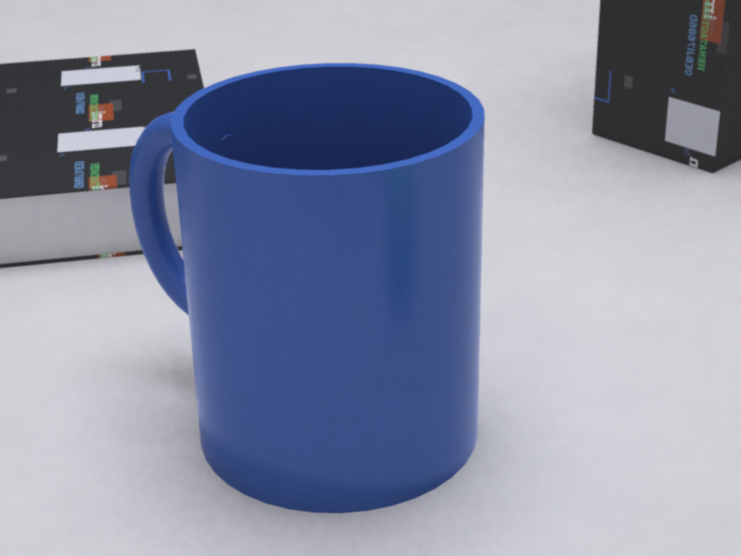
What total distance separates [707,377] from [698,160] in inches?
6.19

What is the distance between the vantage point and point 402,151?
367 millimetres

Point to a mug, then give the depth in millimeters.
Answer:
[325, 276], 307 millimeters

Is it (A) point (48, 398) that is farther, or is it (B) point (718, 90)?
(B) point (718, 90)

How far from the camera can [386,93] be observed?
14.22 inches

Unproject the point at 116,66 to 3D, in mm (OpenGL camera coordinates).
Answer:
(-109, 91, -571)

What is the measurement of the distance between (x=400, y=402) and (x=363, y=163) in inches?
3.07

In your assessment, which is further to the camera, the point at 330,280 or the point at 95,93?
the point at 95,93

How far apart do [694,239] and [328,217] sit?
214 millimetres

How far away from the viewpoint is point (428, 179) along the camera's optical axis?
305 mm

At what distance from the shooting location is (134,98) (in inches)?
21.08

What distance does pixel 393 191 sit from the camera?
0.987 feet

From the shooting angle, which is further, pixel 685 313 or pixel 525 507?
pixel 685 313

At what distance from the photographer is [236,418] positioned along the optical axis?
33.6cm

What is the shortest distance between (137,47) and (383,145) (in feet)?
1.134

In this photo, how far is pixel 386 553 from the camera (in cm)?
32.4

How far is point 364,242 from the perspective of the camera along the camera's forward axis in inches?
11.97

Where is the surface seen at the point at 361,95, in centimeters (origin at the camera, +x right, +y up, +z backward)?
(-0.2, 5.0, -36.4)
